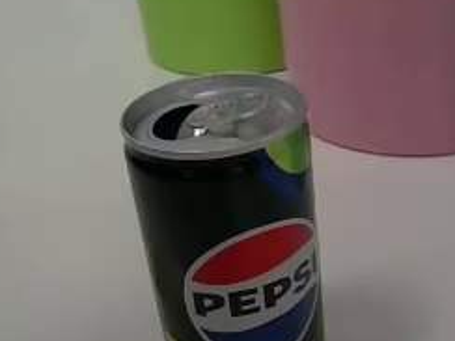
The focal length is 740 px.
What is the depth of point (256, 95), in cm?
21.1
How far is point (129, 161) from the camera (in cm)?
19.6
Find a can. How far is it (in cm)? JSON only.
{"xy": [222, 192], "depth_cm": 18.8}
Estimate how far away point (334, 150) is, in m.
0.396
